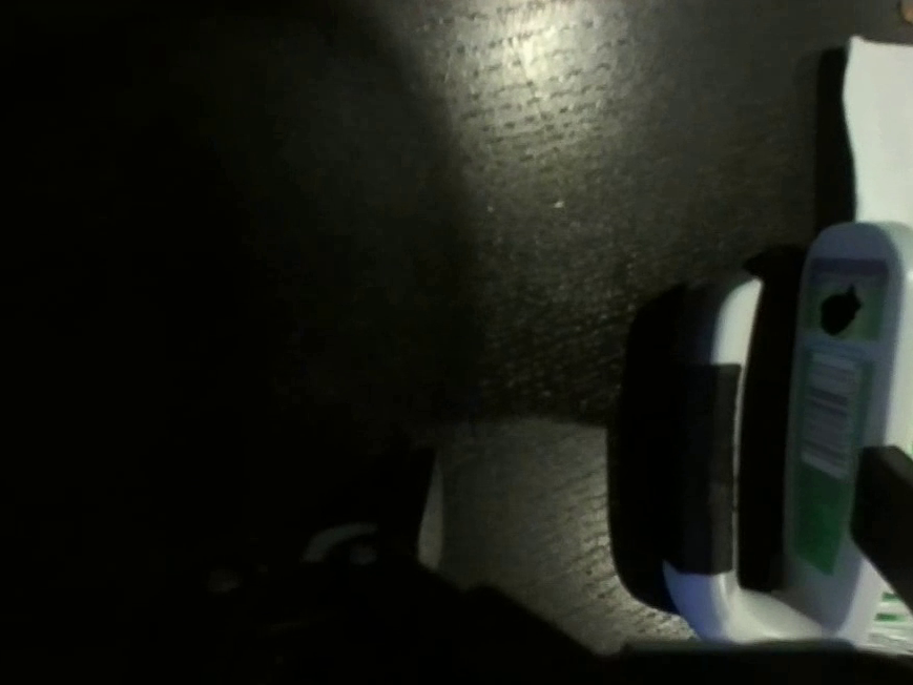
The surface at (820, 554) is 0.019 m above the tabletop.
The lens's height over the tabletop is 0.152 m.
